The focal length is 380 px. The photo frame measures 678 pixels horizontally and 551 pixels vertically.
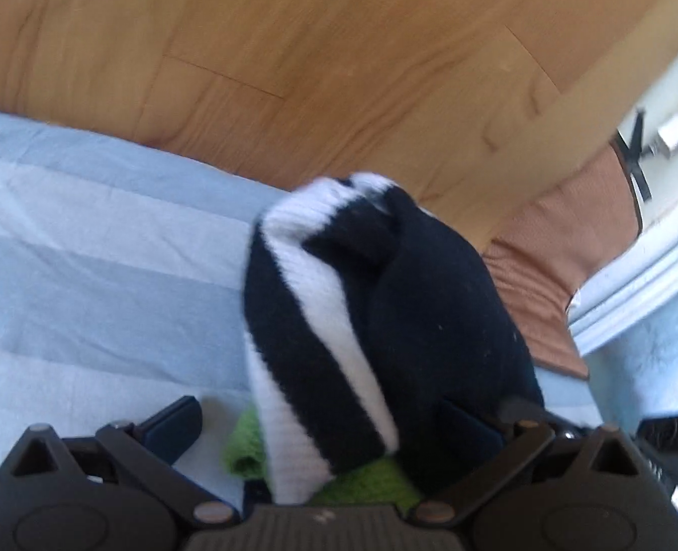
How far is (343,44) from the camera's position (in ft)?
0.659

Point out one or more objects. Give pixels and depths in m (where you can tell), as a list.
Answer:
- wooden floor (315,59): 0.206 m
- black-and-white striped sock (341,330)
- pale blue striped sheet (39,270): 0.125 m

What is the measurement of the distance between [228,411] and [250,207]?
0.143 m

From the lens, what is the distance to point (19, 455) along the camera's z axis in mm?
57

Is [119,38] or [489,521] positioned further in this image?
[119,38]

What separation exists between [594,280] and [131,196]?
68.7 centimetres

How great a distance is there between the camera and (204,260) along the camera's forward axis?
0.189 m

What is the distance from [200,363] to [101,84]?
180 mm

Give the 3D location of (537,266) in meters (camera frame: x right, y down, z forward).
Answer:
(0.258, -0.017, 0.440)

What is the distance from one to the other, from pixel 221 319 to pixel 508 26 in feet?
0.850

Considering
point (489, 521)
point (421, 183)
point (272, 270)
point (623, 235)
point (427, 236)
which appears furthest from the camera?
point (623, 235)

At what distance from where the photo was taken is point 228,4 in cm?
16.2

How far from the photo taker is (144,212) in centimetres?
18.3

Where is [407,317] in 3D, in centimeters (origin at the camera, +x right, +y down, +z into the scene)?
(2.3, 1.4, 12.3)

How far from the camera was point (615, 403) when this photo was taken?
0.491m

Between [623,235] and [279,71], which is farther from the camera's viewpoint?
[623,235]

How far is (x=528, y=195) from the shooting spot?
33.0 centimetres

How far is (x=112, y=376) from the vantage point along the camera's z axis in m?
0.122
